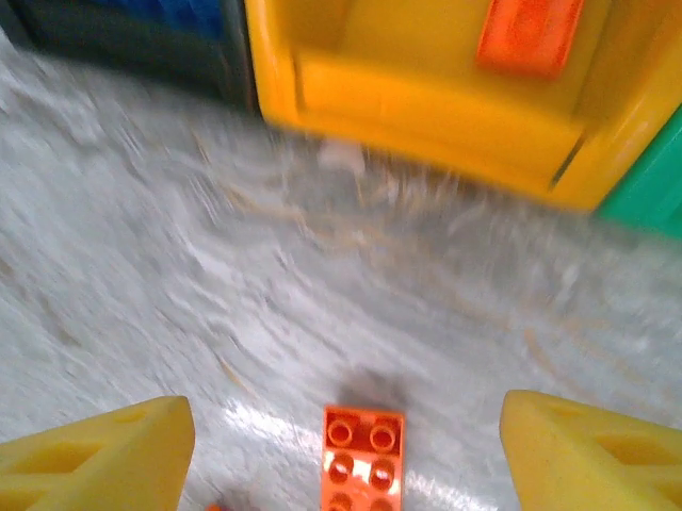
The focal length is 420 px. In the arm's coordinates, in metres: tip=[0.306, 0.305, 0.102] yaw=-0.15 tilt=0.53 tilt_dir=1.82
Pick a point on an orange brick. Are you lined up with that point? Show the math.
Orange brick: pixel (362, 456)
Spot straight below the gripper: (391, 347)
Error right in the picture ≈ -0.009 m
Error up in the picture ≈ -0.038 m
Picture right, in the arm's axes = (cos(yaw), sin(yaw)) = (cos(-0.15), sin(-0.15)) = (0.989, -0.149)
Picture up, in the arm's axes = (-sin(yaw), cos(yaw)) = (0.149, 0.989)
Move = error right × picture right + error up × picture up = -0.009 × (0.989, -0.149) + (-0.038) × (0.149, 0.989) = (-0.015, -0.036) m
Target = tip + move = (0.306, 0.305) + (-0.015, -0.036) = (0.291, 0.269) m
Distance to move = √((-0.015)² + (-0.036)²) = 0.039 m
Lined up (within 0.02 m)? 0.039 ≥ 0.02, so no
